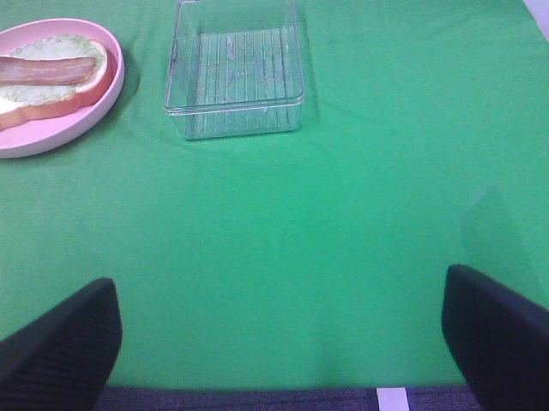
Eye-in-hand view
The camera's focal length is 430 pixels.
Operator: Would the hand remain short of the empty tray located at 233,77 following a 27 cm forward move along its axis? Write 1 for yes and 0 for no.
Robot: 1
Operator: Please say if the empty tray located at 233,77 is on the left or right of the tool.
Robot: left
